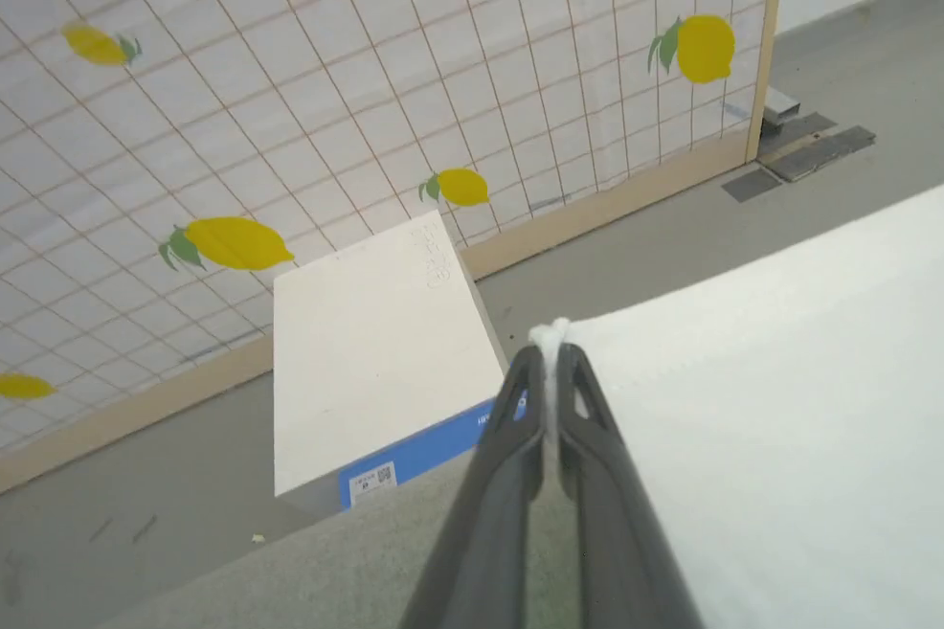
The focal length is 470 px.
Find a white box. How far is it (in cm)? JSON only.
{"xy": [391, 365], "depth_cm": 46.1}
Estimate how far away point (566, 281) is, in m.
0.673
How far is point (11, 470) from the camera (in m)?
0.638
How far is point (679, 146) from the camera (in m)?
0.652
